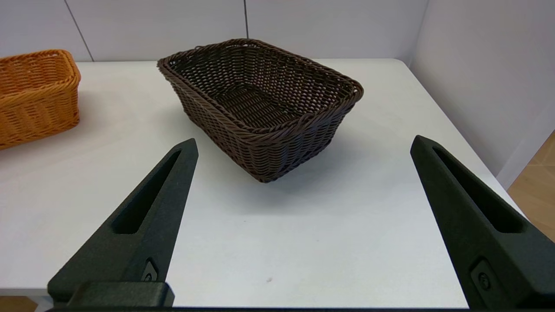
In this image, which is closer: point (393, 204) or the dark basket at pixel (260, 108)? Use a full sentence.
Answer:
In this photo, of point (393, 204) and the dark basket at pixel (260, 108), the one closer to the camera is point (393, 204).
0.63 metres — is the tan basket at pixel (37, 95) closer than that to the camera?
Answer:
Yes
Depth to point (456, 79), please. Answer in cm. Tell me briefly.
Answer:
The z-distance from the camera to point (456, 79) is 51.1 centimetres.
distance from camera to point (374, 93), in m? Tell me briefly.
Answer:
The distance from the camera to point (374, 93) is 0.574 metres.
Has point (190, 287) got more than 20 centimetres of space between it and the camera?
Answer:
Yes
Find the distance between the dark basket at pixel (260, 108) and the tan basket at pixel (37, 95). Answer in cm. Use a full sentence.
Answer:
The tan basket at pixel (37, 95) lies at a distance from the dark basket at pixel (260, 108) of about 35.4 centimetres.
